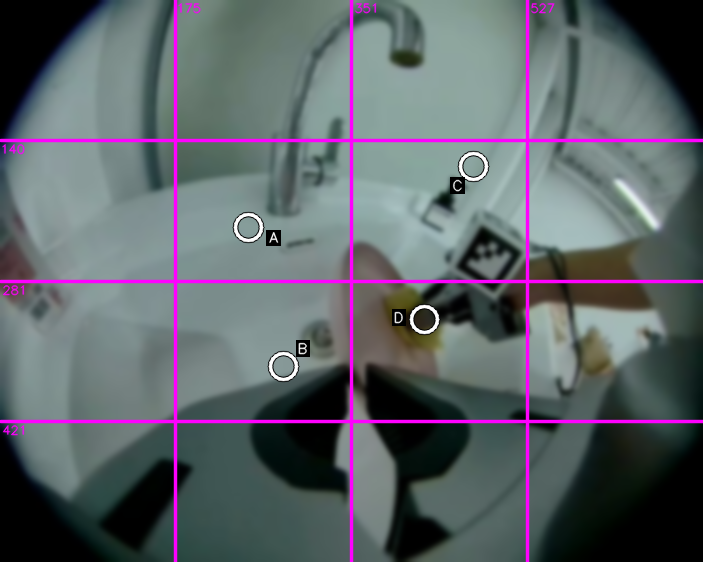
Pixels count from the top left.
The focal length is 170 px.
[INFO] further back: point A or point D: Point D.
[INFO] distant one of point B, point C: Point C.
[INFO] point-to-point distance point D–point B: 20.9 centimetres.
